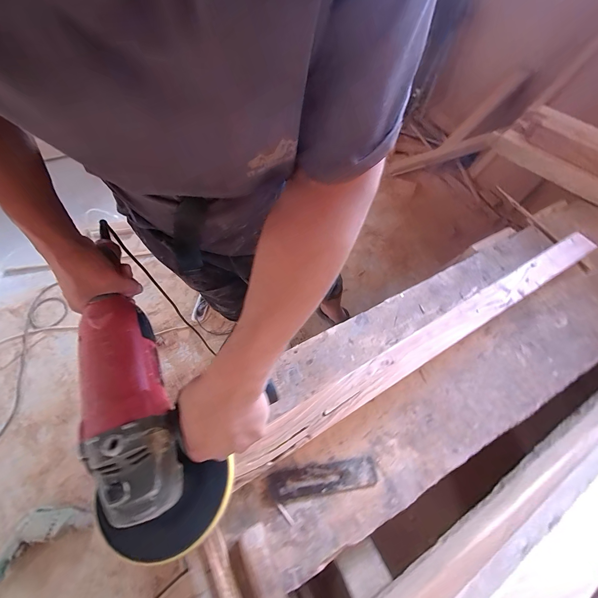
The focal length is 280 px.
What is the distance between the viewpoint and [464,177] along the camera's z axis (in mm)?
2008

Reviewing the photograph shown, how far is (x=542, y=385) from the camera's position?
540 mm

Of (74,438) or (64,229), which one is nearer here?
(64,229)

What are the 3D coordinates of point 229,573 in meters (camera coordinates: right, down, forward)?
(-0.095, 0.373, 0.376)

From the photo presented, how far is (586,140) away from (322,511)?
127.4 cm

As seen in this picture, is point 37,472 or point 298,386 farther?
point 37,472

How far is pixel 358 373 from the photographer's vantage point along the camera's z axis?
45.5 centimetres

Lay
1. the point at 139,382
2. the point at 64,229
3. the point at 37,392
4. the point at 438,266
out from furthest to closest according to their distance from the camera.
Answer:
the point at 438,266
the point at 37,392
the point at 64,229
the point at 139,382

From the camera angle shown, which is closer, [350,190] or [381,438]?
[350,190]

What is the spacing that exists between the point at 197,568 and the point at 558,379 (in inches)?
27.74

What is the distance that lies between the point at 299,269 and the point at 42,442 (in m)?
1.42

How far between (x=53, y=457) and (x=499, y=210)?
8.568 ft

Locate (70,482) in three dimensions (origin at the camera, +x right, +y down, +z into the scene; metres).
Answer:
(-0.826, 0.665, 1.000)

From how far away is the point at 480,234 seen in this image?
5.516 feet

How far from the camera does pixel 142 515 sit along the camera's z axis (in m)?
0.29

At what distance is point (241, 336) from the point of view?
0.26 meters

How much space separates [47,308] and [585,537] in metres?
1.84

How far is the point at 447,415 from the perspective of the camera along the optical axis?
49.4cm

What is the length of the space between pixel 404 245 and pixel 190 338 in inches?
48.45

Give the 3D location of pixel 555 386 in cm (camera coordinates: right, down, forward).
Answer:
(49.9, 17.0, 53.8)

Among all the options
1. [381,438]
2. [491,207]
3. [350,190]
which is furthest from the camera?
[491,207]

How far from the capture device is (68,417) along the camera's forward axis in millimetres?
1138

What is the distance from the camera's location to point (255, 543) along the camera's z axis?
378mm
